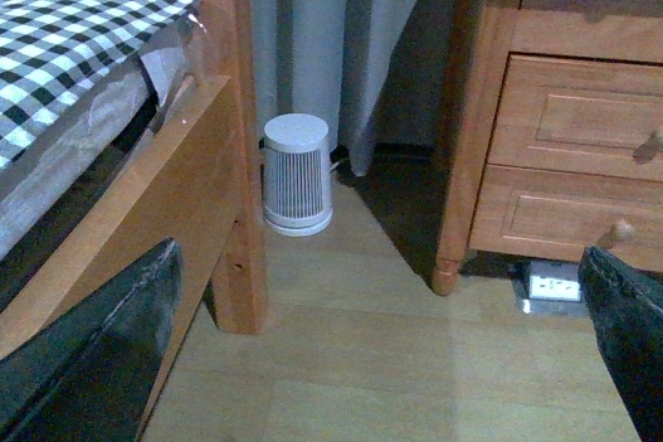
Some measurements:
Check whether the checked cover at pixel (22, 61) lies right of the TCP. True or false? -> False.
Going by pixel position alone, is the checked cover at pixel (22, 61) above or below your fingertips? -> Above.
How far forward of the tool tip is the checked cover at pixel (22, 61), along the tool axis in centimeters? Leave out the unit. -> 17.7
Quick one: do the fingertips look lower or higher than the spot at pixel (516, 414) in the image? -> Higher.
